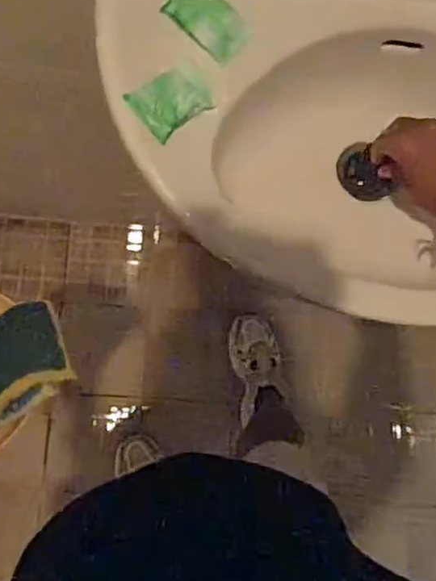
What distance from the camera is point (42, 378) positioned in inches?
17.92

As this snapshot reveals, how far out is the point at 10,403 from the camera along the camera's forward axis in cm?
44.8

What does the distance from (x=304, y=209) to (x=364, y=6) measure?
19.6 cm

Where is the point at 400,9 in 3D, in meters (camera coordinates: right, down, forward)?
(0.156, -0.240, 0.514)

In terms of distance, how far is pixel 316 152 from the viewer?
59.6cm

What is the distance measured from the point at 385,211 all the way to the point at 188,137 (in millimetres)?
240

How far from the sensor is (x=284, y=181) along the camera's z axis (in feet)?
1.97

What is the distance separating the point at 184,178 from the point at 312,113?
17.7 cm

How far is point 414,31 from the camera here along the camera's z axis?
0.53m

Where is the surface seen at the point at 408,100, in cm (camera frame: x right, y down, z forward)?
(17.9, -17.9, 57.5)

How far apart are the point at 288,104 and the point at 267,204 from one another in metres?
0.10

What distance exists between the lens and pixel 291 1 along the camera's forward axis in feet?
1.63

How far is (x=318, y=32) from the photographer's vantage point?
521 millimetres

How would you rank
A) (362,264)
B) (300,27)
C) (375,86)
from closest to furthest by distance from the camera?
(300,27)
(375,86)
(362,264)

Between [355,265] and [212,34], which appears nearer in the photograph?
[212,34]

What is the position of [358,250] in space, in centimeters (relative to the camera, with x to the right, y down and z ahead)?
(14.1, -4.1, 62.5)

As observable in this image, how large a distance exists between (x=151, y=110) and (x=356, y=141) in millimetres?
234

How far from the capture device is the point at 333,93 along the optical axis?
22.26 inches

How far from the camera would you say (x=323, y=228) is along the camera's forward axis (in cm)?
62.7

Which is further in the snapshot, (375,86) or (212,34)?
(375,86)

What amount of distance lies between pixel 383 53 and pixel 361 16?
4.5cm

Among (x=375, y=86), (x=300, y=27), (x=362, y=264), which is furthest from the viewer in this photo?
(x=362, y=264)

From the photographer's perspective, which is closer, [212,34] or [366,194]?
[212,34]
